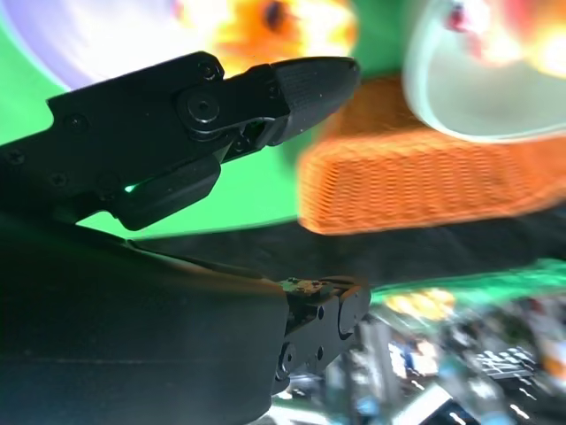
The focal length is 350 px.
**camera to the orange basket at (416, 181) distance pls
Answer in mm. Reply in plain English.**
Looking through the camera, the orange basket at (416, 181) is about 390 mm away.

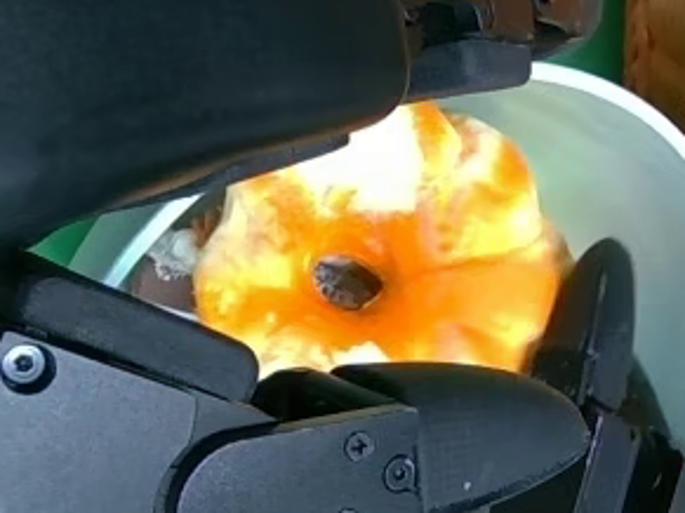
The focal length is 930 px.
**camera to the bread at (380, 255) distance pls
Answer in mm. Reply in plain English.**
Looking through the camera, the bread at (380, 255) is about 256 mm away.

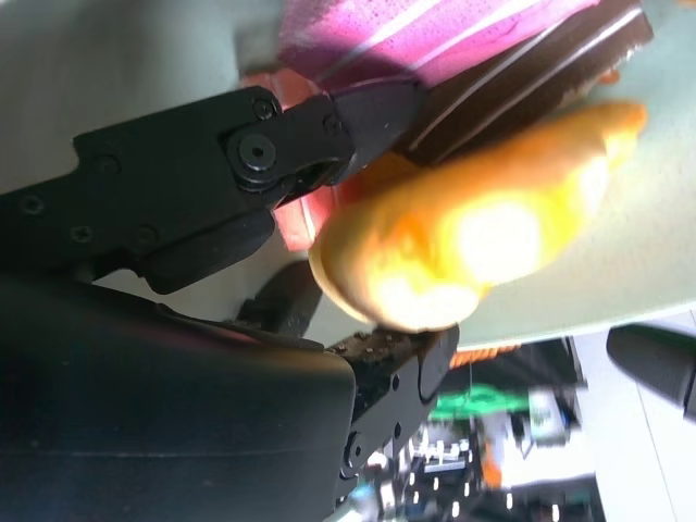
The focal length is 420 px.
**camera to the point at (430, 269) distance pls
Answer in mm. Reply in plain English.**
Looking through the camera, the point at (430, 269) is about 101 mm away.

